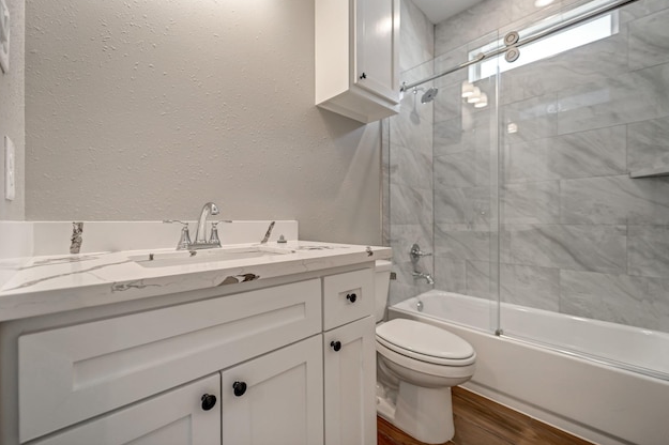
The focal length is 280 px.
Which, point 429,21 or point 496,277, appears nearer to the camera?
point 496,277

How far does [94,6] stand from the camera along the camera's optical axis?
0.83 meters

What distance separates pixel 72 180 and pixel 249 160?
570 millimetres

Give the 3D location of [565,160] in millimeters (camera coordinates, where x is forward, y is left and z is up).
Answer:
(1851, -1550, 414)

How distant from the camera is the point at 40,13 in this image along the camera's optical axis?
757mm

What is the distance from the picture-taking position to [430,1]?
2128 mm

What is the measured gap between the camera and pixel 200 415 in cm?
54

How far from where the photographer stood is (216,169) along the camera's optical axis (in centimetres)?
109

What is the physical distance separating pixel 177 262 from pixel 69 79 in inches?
23.9

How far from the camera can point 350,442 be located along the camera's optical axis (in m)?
0.86

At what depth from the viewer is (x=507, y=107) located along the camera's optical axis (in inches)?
80.2

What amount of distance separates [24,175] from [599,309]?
2.74 metres

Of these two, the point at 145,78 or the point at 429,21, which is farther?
the point at 429,21

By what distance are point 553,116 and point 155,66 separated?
7.64 ft

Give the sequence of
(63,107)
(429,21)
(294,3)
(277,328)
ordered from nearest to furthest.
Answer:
(277,328), (63,107), (294,3), (429,21)

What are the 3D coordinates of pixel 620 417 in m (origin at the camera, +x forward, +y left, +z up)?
(1.17, -1.20, -0.82)

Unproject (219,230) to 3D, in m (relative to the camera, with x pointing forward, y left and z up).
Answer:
(1.08, 0.45, -0.03)

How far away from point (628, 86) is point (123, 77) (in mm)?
2583

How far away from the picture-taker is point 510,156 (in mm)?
2043

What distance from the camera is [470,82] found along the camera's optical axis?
2068mm

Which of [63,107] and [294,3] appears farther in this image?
[294,3]

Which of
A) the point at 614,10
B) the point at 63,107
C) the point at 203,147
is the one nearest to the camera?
the point at 63,107

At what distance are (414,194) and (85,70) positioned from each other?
1.90 meters
